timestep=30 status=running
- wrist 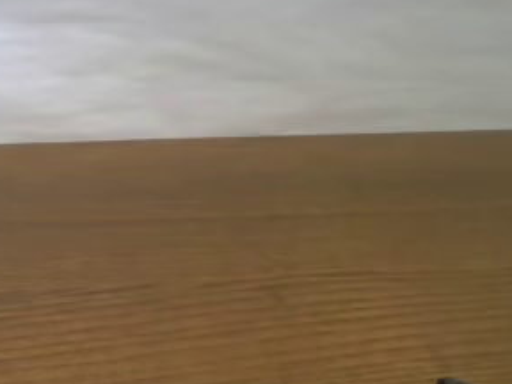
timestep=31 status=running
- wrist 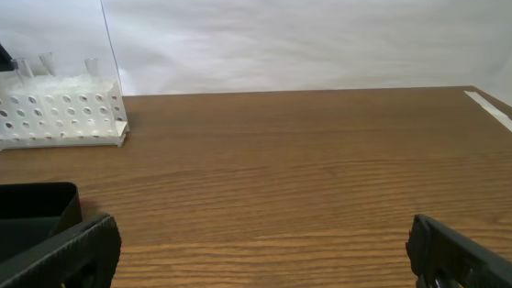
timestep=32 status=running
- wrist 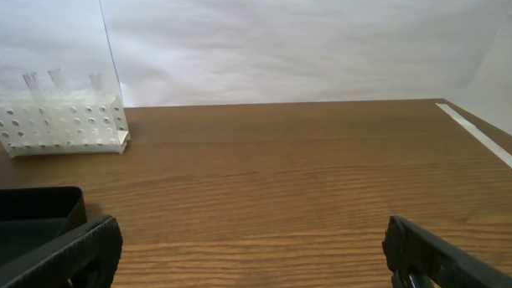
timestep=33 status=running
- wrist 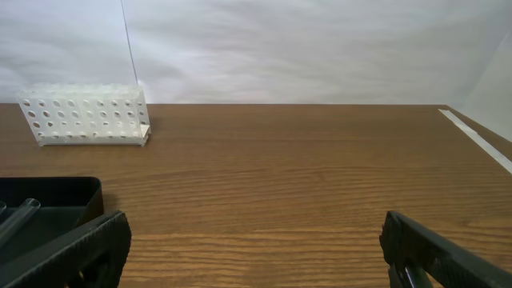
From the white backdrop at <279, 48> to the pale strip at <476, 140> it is 17.8 inches.
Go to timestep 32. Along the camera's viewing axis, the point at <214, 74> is 23.4 inches out.
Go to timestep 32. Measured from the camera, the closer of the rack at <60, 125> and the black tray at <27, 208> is the black tray.
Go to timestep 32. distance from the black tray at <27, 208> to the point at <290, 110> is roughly 18.8 inches
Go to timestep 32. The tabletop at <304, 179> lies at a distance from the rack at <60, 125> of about 15.2 inches.
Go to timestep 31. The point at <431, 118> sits 21.4 inches from the camera.
